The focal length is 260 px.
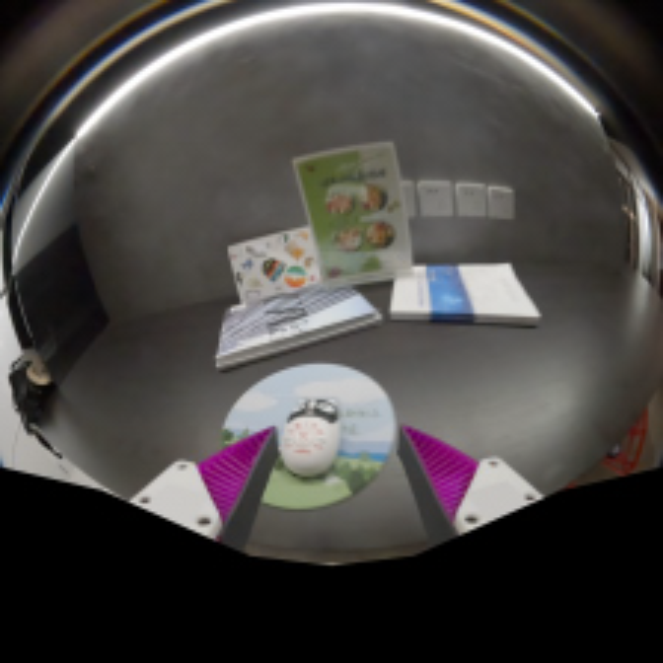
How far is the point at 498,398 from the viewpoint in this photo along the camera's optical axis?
10.77 inches

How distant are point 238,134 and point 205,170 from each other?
0.417ft

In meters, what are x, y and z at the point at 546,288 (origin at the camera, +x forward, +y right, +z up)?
(0.479, 0.545, 0.107)

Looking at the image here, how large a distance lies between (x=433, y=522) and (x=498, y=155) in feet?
2.55

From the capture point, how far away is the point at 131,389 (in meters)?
0.41

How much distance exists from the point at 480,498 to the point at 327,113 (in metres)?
0.69

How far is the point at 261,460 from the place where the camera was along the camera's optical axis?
0.12m

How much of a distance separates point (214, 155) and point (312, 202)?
1.030ft

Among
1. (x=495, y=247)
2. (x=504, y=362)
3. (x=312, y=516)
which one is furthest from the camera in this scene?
(x=495, y=247)

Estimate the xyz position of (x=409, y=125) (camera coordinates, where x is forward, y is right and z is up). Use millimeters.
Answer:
(449, 187, 491)

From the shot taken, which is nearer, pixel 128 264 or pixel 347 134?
pixel 347 134

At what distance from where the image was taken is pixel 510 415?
246 millimetres

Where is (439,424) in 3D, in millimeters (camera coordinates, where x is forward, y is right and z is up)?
(266, 124, -108)

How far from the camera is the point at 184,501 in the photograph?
0.218ft

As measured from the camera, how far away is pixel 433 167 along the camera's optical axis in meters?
0.50

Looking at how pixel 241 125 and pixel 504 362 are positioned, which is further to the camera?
pixel 241 125

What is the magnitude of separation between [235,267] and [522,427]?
0.66 meters

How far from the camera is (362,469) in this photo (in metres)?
0.23

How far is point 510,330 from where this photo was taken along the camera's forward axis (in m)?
0.38

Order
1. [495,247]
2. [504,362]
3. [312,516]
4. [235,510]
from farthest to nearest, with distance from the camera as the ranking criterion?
[495,247] > [504,362] > [312,516] > [235,510]

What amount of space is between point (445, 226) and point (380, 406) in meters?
0.51

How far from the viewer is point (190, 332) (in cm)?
56.4

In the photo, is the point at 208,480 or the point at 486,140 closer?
the point at 208,480
